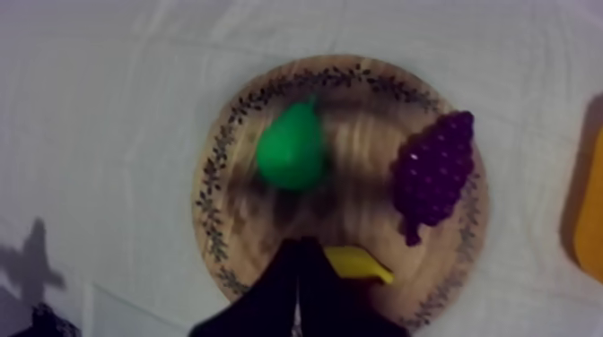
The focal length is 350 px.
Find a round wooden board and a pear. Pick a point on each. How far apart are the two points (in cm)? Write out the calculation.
Round wooden board: pixel (380, 106), depth ≈ 34.4 cm
Pear: pixel (290, 151), depth ≈ 31.4 cm
Difference across the image ≈ 10.0 cm
Depth difference = 34.4 - 31.4 = 3.0 cm
Straight-line distance = √(difference across the image² + depth difference²) = √(10.0² + 3.0²) = 10.4 cm
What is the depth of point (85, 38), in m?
0.398
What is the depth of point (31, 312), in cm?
41.0
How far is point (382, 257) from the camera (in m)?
0.344
